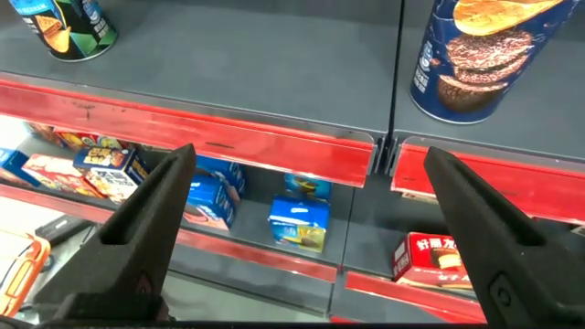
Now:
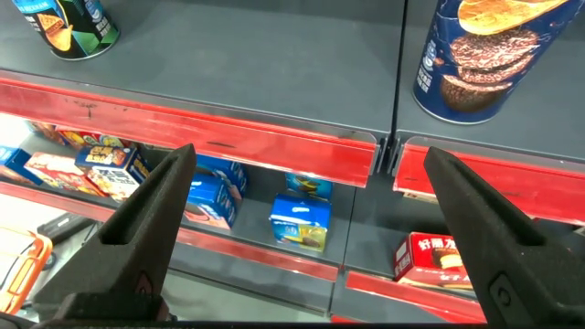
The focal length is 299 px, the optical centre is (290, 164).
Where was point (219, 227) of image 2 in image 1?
[218, 228]
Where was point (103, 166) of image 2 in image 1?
[102, 168]
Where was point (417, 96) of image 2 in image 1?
[414, 96]
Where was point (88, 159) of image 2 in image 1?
[86, 161]
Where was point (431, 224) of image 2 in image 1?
[430, 224]
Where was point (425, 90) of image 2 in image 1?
[422, 91]
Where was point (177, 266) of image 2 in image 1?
[176, 267]
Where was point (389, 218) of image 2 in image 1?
[388, 219]
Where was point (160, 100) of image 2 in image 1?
[158, 101]
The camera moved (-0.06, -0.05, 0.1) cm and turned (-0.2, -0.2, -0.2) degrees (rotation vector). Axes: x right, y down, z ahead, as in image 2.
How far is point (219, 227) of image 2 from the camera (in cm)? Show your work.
Match in image 1: (218, 228)
Lens distortion: small
Corrected for the turn = (218, 228) rotated by (0.2, 0.2, 0.2) degrees = (219, 227)
Shift in x = 219 - 219 = 0 px, too small to triangulate
Depth by eye: about 64.3 cm
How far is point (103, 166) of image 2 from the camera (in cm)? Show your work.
Match in image 1: (102, 168)
Lens distortion: small
Corrected for the turn = (102, 168) rotated by (0.2, 0.2, 0.2) degrees = (103, 166)
Shift in x = 103 - 103 = 0 px, too small to triangulate
Depth by eye: about 56.7 cm
